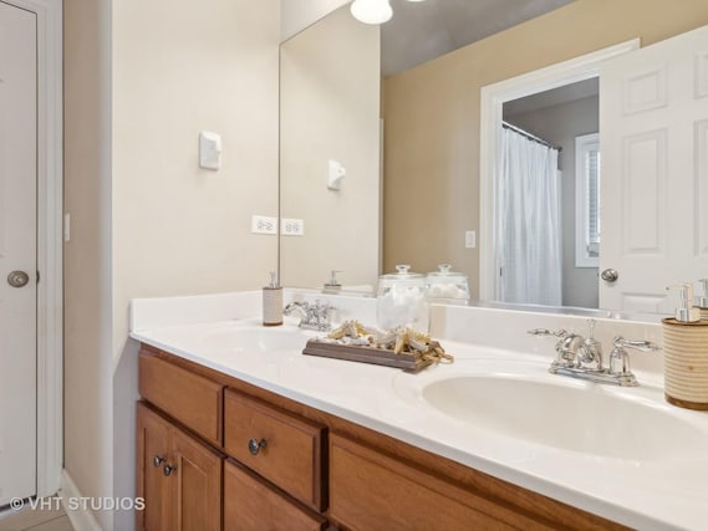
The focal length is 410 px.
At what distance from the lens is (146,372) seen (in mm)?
1273

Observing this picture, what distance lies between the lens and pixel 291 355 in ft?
3.38

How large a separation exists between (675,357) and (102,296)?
149 cm

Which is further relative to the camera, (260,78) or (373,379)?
(260,78)

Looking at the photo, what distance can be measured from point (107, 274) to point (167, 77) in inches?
26.5

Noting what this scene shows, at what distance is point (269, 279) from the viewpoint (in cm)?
171

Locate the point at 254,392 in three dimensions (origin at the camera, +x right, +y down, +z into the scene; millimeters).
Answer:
(-207, 264, 852)

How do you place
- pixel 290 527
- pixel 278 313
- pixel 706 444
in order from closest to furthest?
1. pixel 706 444
2. pixel 290 527
3. pixel 278 313

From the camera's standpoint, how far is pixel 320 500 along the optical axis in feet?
2.21

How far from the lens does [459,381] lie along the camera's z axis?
81cm

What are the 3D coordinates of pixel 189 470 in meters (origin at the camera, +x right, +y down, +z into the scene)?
(-0.41, 0.51, 1.02)

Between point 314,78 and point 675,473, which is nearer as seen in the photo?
point 675,473

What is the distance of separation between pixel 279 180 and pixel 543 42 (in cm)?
109

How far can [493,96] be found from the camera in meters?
1.12

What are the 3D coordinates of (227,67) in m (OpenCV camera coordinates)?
(-0.47, -0.74, 1.54)

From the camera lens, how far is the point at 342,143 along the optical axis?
1603 mm

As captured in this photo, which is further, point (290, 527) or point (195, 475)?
point (195, 475)

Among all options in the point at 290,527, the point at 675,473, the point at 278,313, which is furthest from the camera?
the point at 278,313

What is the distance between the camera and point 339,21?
5.11 ft

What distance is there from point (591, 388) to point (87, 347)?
158 centimetres

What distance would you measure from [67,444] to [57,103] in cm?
141

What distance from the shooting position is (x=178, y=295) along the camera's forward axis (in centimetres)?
141

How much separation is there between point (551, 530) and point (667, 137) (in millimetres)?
818
